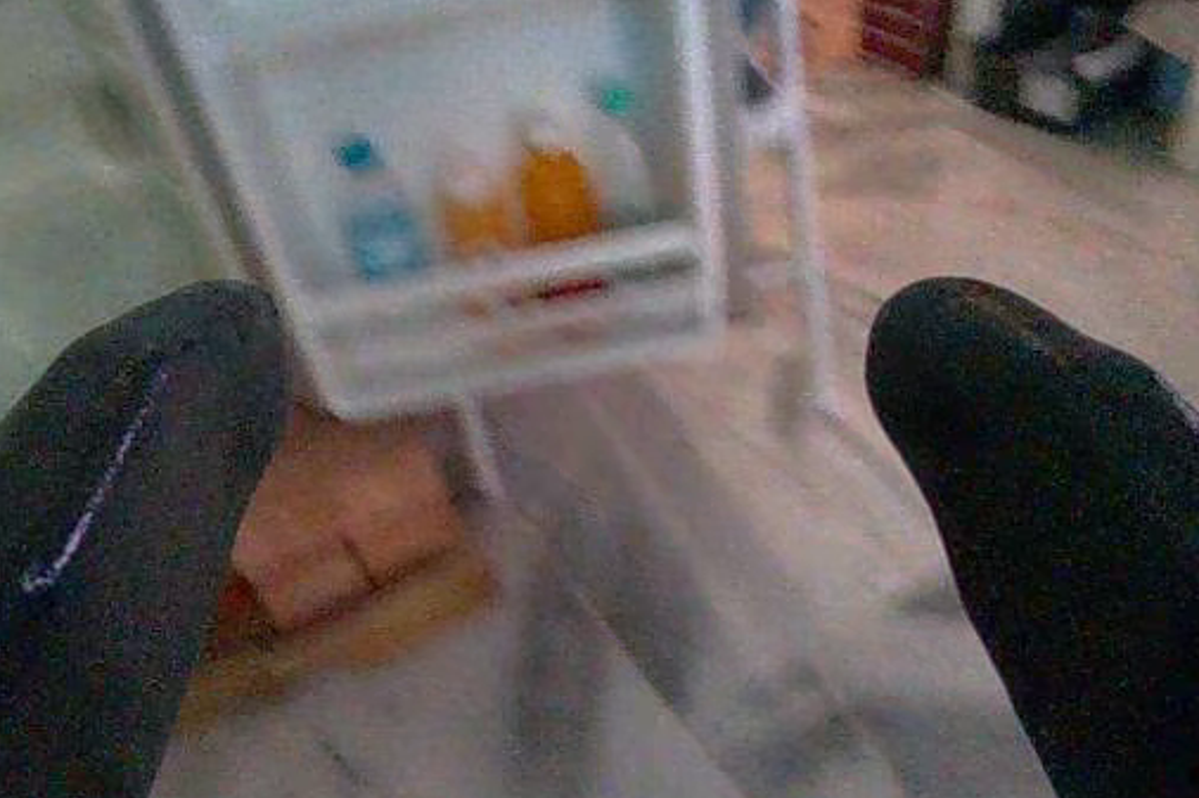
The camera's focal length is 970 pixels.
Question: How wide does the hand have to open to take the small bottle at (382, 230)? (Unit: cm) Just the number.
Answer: 5.5

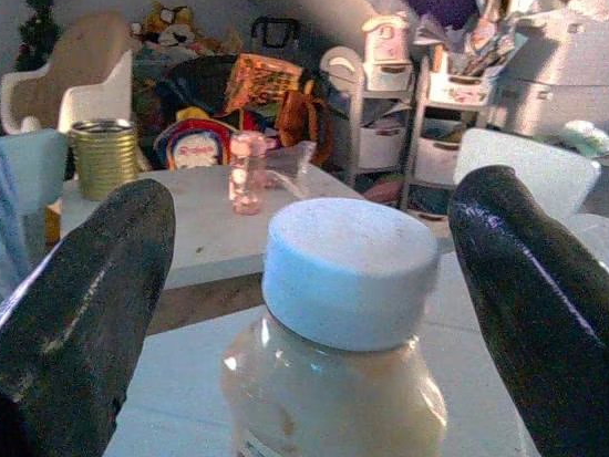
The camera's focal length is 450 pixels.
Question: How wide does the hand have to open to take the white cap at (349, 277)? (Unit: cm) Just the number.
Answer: 3.3

